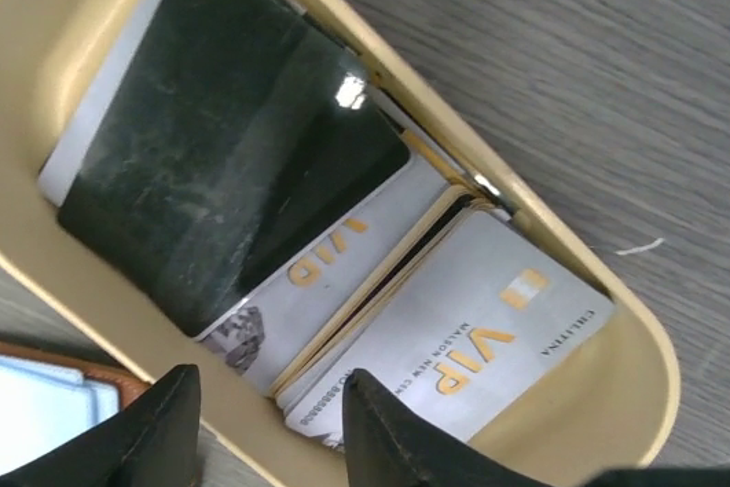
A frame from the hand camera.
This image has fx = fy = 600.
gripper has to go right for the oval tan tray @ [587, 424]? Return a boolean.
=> true
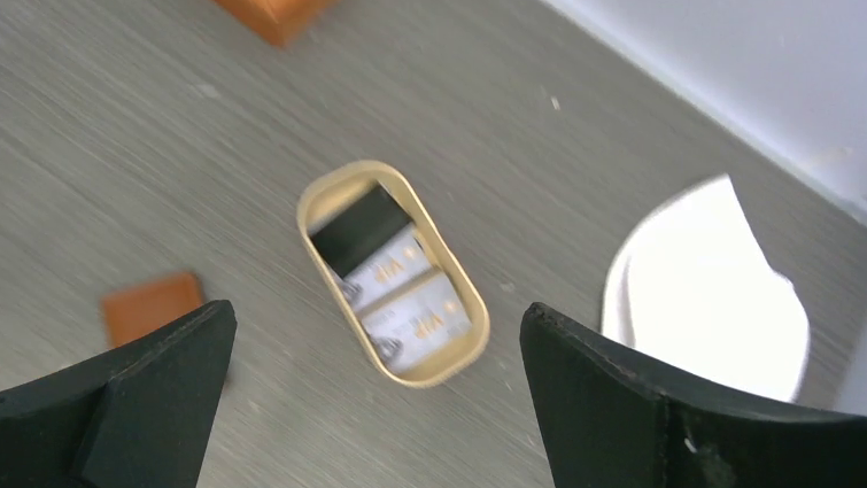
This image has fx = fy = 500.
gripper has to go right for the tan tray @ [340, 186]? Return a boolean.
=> false
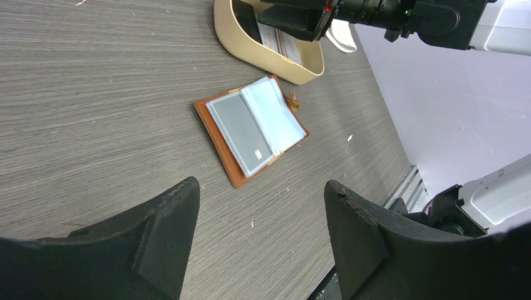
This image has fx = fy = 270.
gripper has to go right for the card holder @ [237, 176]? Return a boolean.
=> false
